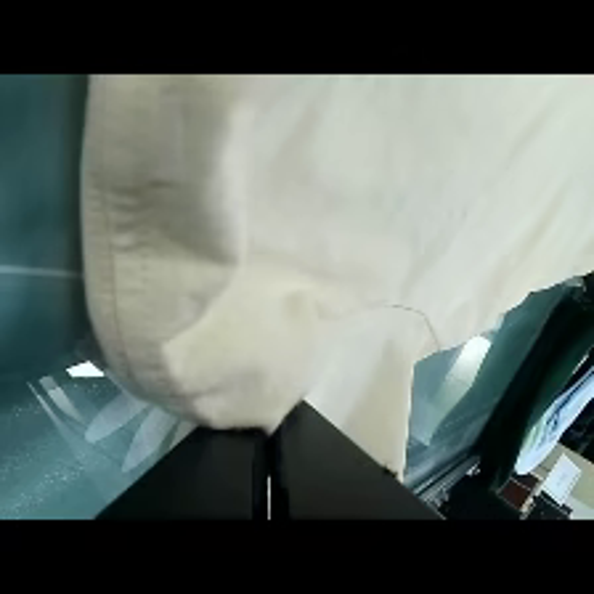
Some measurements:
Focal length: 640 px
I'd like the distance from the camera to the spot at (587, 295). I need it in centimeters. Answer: 74.1
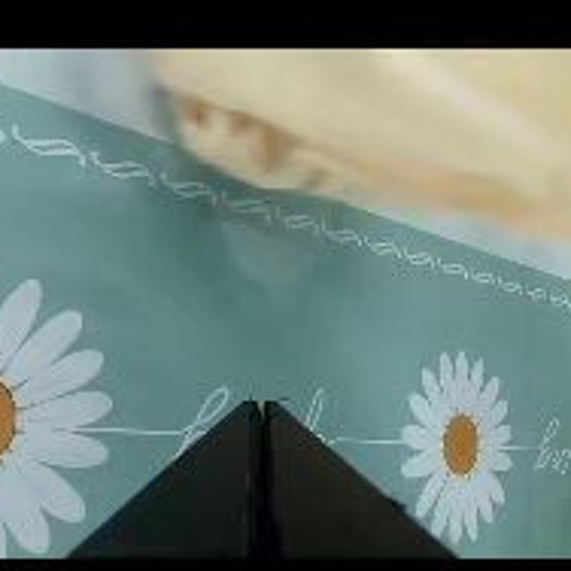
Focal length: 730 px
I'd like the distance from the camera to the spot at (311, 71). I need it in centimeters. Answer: 40.6
